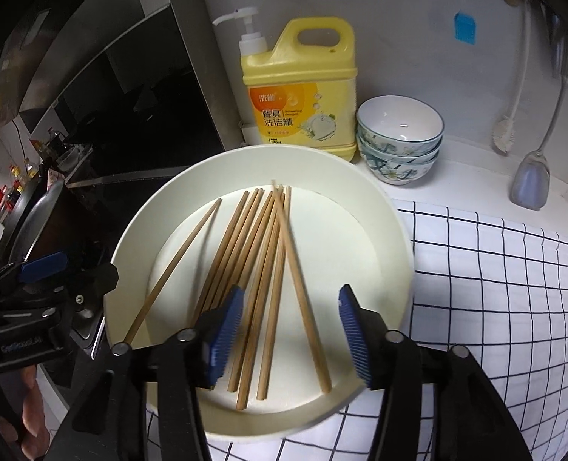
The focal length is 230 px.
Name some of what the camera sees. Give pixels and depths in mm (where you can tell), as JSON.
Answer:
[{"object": "bottle", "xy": [300, 93], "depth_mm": 242}, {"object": "chopsticks", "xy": [263, 284], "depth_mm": 219}, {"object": "plate", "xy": [384, 245], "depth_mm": 199}, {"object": "table", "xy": [496, 301]}]

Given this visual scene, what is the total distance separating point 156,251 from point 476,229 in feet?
1.350

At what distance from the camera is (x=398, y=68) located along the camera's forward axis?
9.55 inches

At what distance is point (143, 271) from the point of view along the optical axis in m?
0.243

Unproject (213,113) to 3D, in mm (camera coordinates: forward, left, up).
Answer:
(312, 107, 179)

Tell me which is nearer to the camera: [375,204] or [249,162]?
[375,204]

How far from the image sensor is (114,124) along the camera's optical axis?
34.0 centimetres

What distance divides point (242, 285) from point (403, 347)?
178 mm

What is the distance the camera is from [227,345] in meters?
0.082

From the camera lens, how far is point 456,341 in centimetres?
16.8

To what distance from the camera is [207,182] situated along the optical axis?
28.5 centimetres

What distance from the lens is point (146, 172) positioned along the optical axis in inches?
17.30

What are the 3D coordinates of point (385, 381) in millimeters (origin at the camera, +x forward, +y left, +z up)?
(58, -32, -48)

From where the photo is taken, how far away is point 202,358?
0.218 ft

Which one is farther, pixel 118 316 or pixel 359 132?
pixel 359 132

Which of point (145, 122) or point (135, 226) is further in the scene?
point (145, 122)

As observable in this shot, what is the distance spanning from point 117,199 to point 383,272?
0.537 m

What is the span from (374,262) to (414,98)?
24.6cm
